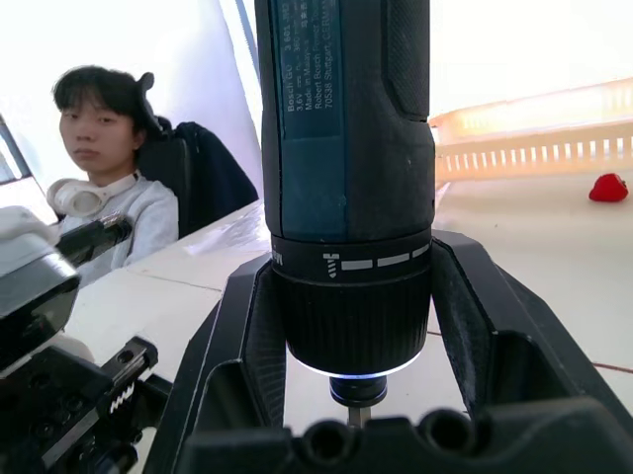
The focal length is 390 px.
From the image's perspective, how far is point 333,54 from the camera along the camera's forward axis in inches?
2.65

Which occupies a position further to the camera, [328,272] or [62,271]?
[62,271]

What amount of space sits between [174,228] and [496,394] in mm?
898

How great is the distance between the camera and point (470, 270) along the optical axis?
0.072 m

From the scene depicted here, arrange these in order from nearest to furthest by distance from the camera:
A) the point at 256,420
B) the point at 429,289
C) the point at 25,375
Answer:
the point at 256,420, the point at 429,289, the point at 25,375

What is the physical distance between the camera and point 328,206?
0.073 m

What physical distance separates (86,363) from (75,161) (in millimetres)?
941

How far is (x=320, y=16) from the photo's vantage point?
2.61 inches

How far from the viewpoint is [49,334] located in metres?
0.118

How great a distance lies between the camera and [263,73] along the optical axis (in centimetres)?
7.5

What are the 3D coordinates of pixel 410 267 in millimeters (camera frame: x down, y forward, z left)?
(6, 79, -19)

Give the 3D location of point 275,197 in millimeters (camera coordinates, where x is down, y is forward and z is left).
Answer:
(-8, 78, 8)

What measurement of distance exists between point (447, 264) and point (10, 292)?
0.325ft

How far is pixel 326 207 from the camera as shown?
2.89 inches

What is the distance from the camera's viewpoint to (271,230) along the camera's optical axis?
83 millimetres

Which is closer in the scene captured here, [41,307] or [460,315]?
[460,315]

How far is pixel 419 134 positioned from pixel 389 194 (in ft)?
0.045

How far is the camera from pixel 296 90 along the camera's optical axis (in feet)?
0.232

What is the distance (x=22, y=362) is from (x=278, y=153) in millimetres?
110

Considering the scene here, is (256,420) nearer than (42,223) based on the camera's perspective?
Yes

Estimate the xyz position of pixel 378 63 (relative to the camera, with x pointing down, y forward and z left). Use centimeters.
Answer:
(-3.1, 6.8, -1.1)

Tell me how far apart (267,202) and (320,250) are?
0.63 inches

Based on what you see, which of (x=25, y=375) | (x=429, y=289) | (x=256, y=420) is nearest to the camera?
(x=256, y=420)
